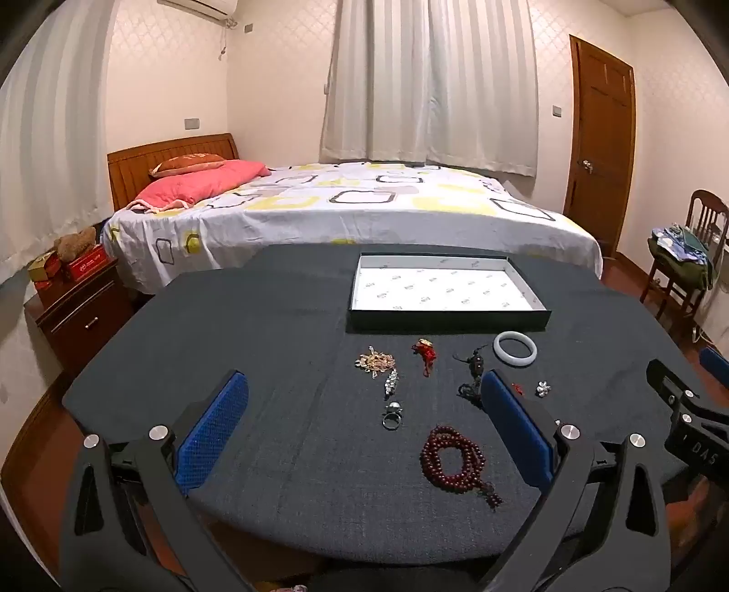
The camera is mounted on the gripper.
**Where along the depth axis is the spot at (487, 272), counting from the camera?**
around 56.0 centimetres

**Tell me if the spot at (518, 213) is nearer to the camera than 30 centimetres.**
no

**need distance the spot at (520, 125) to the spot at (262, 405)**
around 226.0 centimetres

